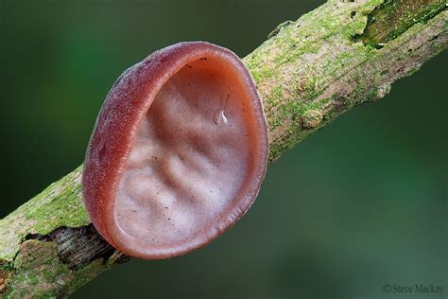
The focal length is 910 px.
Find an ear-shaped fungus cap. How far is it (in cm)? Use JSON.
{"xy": [175, 151], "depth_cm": 13.8}
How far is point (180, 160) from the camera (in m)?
0.138
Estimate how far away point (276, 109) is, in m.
0.140
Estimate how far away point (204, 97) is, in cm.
13.6
